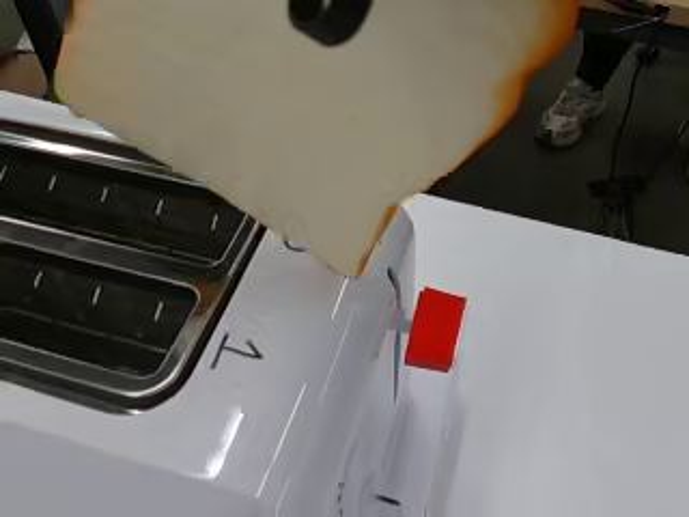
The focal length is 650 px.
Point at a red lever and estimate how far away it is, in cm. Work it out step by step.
Pixel: (436, 326)
Edges: (412, 325), (458, 335)
Apparent size = √((458 − 412)² + (335 − 325)²) = 47 px
Actual size ≈ 1.9 cm
Depth = focal length × actual size / apparent size = 650 × 1.9 / 47 = 26.3 cm
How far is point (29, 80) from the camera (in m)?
1.92
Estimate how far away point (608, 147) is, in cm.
187.1
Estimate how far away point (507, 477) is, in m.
0.42
